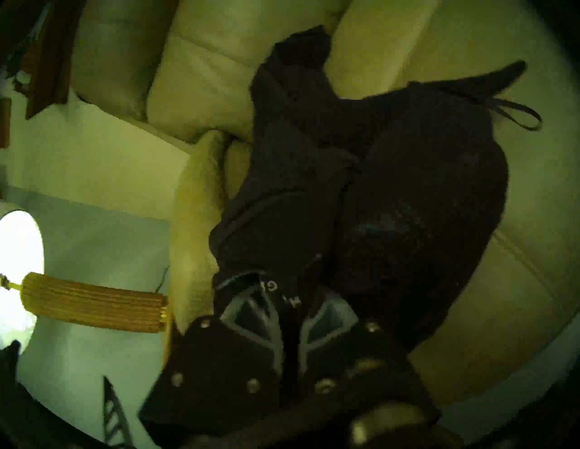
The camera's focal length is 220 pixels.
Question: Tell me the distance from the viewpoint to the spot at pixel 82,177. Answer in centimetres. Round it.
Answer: 105 cm.

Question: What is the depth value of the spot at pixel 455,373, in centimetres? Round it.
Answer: 14 cm.

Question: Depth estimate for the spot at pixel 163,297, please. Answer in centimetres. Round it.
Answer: 63 cm.

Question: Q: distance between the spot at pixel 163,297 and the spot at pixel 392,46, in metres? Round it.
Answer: 0.77 m.

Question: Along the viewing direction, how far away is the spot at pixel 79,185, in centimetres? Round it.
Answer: 107 cm.

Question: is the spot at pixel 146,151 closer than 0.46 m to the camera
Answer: No.

